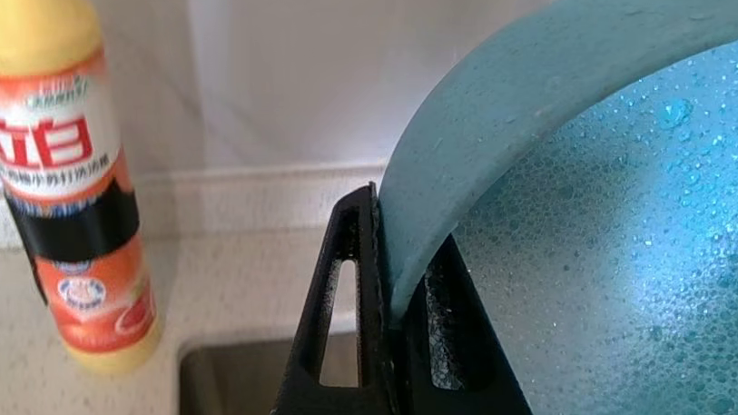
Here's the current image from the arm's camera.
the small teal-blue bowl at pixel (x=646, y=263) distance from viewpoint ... 18cm.
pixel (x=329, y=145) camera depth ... 46cm.
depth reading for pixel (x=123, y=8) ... 37cm.
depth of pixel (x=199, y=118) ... 43cm.
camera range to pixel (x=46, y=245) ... 28cm.
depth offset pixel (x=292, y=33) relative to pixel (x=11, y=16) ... 18cm.
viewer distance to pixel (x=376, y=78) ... 44cm.
